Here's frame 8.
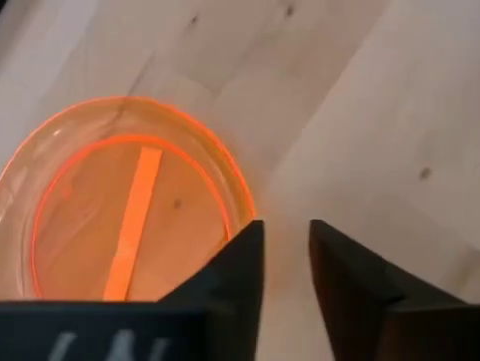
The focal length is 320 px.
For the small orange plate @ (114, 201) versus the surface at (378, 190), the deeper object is the small orange plate @ (114, 201).
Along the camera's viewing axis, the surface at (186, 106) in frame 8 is 0.162 m out.
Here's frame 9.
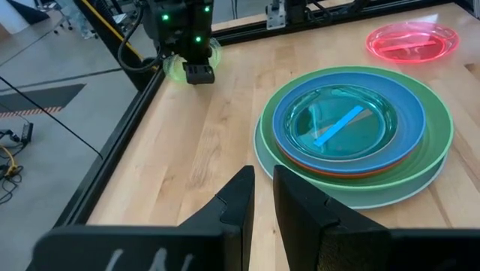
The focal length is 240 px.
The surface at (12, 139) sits 2.426 m from the camera.
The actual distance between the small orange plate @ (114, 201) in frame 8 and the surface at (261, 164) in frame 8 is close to 0.076 m.
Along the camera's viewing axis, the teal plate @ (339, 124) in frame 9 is 0.369 m out.
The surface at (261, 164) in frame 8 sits 0.149 m from the camera.
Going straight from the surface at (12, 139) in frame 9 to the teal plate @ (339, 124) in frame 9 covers 3.213 m.
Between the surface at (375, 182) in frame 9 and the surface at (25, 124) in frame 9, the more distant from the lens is the surface at (25, 124) in frame 9.
